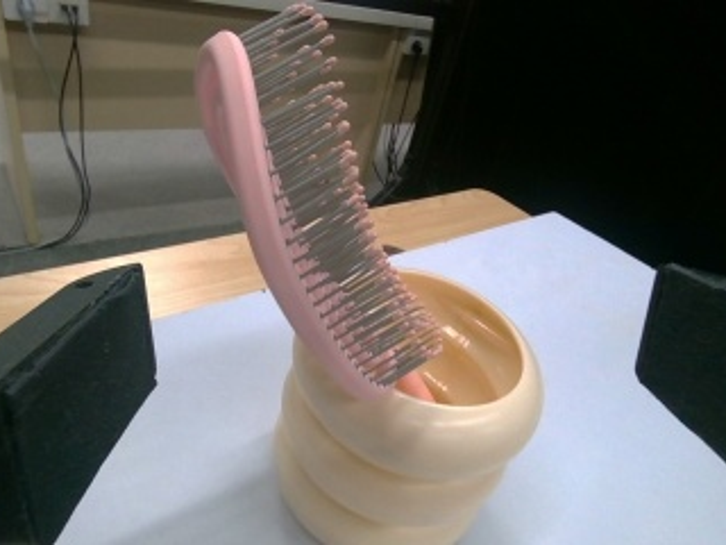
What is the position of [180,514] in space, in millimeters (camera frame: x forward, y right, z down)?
(216, -82, 108)

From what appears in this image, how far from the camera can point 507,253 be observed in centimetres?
48.5

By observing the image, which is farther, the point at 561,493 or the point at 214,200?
the point at 214,200

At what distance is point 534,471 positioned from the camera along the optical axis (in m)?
0.28

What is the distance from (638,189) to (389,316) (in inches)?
45.64

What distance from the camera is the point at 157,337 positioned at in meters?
0.29

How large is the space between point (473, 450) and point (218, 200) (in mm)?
1741

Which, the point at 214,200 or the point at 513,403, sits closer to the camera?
the point at 513,403

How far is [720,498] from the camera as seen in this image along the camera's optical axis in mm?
297

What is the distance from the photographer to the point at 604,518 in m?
0.27

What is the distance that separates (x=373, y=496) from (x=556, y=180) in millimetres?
1204

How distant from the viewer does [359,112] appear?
1.79 meters

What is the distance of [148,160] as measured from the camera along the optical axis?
1931 millimetres

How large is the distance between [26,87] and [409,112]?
123.1cm

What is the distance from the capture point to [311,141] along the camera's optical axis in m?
0.12

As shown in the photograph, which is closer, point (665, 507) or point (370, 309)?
point (370, 309)

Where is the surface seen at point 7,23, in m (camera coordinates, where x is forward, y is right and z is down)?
(1.075, -0.806, -0.565)

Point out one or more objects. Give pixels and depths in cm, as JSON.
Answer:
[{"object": "ribbed cup", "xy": [407, 455], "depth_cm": 17.0}, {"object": "hairbrush", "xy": [316, 228], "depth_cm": 12.1}]
